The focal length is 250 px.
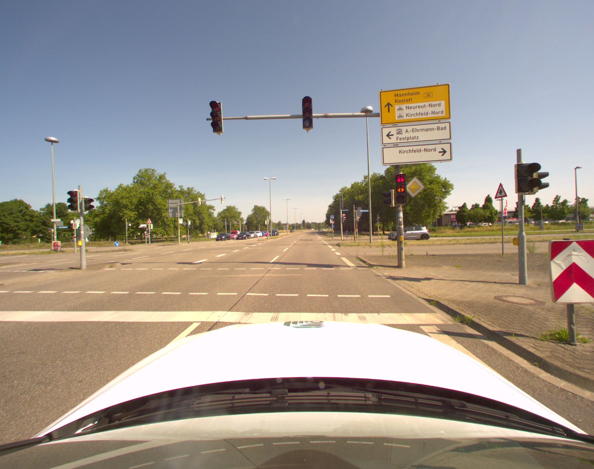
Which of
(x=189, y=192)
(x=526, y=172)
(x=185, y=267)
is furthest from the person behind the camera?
(x=189, y=192)

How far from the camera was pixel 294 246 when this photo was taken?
21.6m

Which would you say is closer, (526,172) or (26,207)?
(526,172)

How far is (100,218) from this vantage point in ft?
195

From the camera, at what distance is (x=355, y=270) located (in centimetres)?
907

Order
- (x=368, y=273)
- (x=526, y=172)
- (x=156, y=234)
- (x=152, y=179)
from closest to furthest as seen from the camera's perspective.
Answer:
(x=526, y=172), (x=368, y=273), (x=156, y=234), (x=152, y=179)

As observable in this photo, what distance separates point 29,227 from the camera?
6048 cm

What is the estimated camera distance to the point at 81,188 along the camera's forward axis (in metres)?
10.6

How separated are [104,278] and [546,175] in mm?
13148

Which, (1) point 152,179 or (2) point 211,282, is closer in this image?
(2) point 211,282

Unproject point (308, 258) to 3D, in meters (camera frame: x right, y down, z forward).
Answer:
(0.61, 1.24, 13.04)

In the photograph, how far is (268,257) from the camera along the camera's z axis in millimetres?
13831

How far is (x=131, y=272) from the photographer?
9383 millimetres

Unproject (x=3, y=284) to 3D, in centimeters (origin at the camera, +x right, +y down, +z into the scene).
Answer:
(-902, 152, 779)

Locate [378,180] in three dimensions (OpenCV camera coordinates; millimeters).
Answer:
(17547, -11291, 52019)

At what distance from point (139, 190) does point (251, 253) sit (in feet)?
157

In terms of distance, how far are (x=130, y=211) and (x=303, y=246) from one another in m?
42.3

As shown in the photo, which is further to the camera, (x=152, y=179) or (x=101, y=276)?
(x=152, y=179)

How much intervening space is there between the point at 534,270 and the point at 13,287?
1620 centimetres

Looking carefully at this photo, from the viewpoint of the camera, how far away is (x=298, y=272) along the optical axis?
8.80 m

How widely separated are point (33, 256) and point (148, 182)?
35628 mm

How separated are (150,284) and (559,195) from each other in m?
101

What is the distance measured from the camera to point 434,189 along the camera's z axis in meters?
43.0
